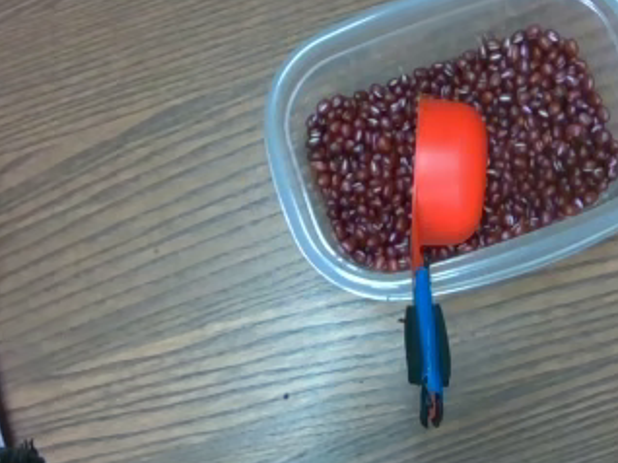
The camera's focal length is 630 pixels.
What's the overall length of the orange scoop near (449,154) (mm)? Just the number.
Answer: 58
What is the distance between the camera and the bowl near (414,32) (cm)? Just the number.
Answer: 27.1
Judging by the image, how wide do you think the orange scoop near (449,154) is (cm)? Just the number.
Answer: 2.9
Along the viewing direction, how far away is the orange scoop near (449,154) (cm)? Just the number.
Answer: 25.0
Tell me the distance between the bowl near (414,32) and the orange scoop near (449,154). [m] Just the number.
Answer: 0.061
